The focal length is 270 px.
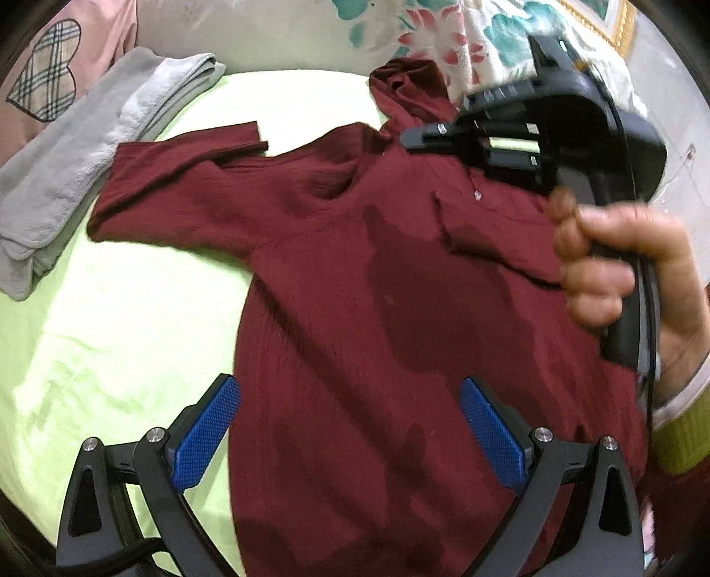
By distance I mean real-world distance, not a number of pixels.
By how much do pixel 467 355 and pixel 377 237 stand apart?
117mm

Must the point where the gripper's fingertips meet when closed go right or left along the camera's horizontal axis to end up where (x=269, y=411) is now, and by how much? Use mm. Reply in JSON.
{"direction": "left", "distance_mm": 45}

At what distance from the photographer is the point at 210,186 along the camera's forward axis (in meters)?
0.220

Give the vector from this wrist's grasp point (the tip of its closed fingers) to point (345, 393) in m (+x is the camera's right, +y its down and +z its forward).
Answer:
(-0.002, 0.022, 0.024)

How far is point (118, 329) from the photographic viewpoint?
0.494ft

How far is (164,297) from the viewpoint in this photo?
0.173 meters

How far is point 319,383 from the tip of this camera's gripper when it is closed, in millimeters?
35

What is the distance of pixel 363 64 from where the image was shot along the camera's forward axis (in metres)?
0.374

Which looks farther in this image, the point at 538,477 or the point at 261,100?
the point at 261,100

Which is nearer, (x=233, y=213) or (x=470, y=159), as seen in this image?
(x=470, y=159)

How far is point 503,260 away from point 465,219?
5.8 cm

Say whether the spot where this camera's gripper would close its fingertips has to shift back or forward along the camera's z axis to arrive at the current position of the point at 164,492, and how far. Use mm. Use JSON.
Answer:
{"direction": "back", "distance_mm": 89}

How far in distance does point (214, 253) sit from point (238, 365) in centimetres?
9.8

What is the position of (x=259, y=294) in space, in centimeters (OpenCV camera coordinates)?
(-6.0, -0.2, 17.9)

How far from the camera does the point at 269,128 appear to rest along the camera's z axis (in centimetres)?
29.6

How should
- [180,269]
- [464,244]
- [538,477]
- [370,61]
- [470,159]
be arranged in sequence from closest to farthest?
[538,477] → [470,159] → [180,269] → [464,244] → [370,61]

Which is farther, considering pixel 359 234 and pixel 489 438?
pixel 359 234

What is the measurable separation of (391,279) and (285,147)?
0.688 ft

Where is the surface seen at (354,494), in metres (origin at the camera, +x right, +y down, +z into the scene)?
(0.003, 0.111, 0.126)

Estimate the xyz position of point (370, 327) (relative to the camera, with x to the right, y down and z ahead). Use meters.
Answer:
(0.014, 0.020, 0.180)

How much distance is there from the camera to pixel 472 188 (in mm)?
300

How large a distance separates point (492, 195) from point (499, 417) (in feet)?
1.044

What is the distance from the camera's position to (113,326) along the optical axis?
150 millimetres

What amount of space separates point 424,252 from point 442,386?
4.45 inches

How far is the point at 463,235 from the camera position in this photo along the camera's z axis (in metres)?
0.241

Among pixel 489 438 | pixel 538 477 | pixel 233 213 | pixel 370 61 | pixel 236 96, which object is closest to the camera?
pixel 538 477

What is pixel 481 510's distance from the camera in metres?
0.125
